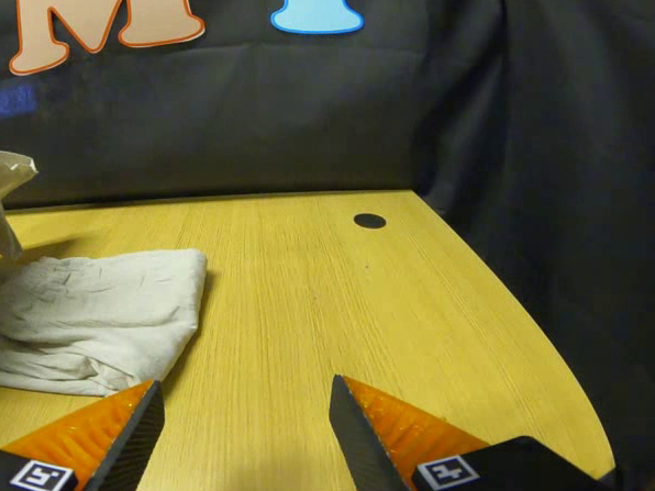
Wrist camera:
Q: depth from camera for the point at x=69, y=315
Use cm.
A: ~30.3 cm
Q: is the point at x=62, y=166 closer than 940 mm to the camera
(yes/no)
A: Yes
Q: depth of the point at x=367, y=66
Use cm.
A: ~58.2 cm
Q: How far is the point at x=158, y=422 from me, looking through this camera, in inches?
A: ~4.7 in
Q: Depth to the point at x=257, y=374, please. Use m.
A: ~0.310 m
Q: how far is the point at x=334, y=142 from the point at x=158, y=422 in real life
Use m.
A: ~0.633 m
